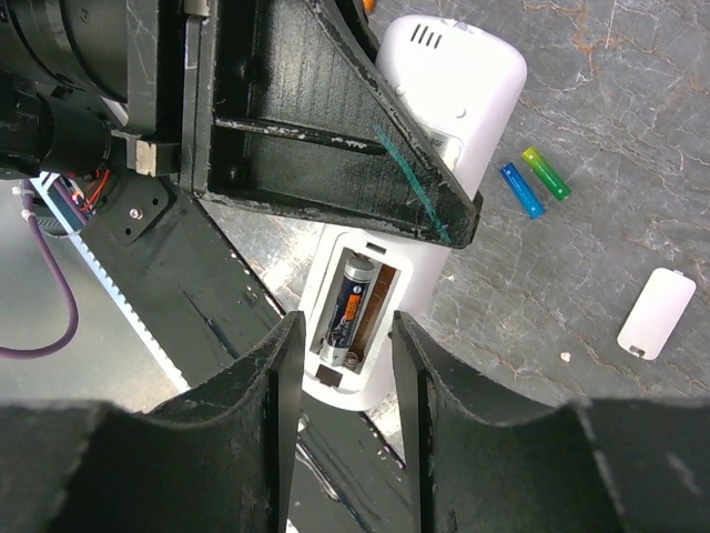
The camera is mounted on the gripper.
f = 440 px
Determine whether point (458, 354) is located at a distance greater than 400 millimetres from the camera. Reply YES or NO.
NO
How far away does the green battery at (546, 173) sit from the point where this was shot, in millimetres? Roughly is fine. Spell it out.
Two hundred ninety-eight millimetres
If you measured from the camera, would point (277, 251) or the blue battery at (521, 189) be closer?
The blue battery at (521, 189)
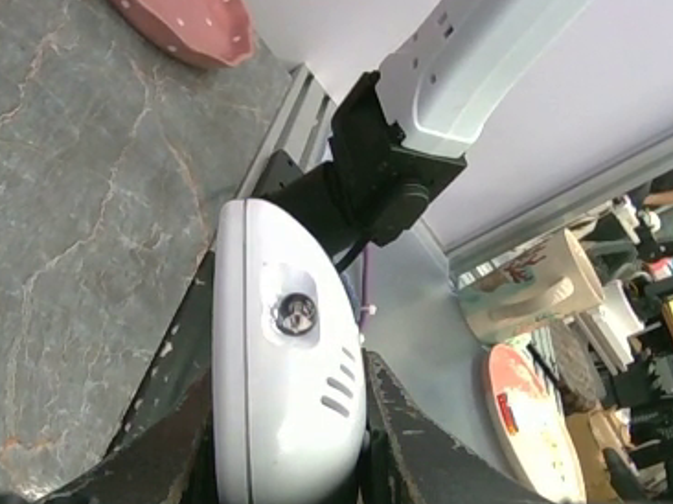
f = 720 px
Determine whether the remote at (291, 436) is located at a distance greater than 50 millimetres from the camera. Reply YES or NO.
YES
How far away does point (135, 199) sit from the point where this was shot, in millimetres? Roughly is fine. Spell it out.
Four hundred twenty-six millimetres
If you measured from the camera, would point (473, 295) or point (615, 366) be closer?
Point (473, 295)
